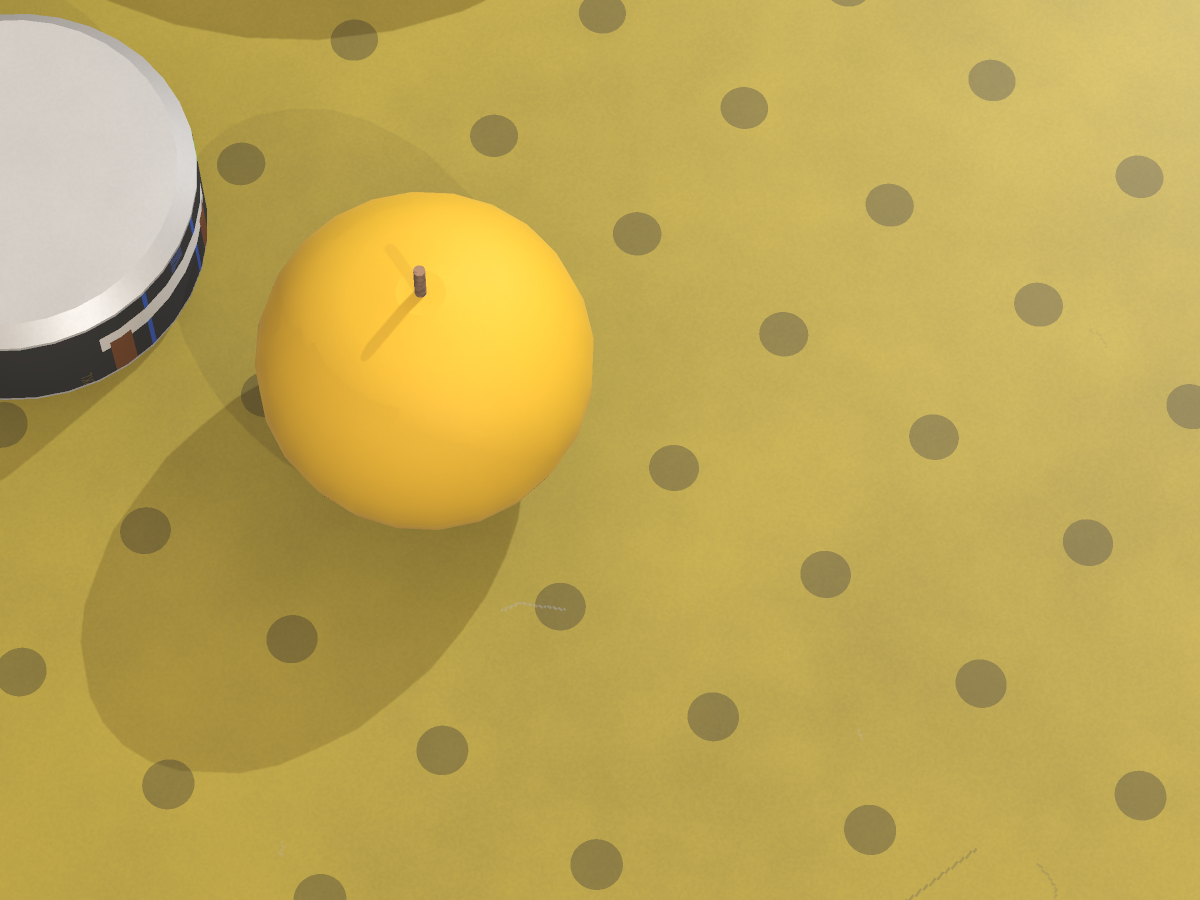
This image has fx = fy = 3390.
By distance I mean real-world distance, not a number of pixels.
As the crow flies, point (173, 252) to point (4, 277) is 3.8 cm.
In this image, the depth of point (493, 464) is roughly 71.6 cm.
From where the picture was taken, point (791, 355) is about 78.0 cm away.
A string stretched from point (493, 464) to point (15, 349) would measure 11.2 cm.
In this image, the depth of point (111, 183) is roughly 75.5 cm.
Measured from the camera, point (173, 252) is 75.3 cm away.
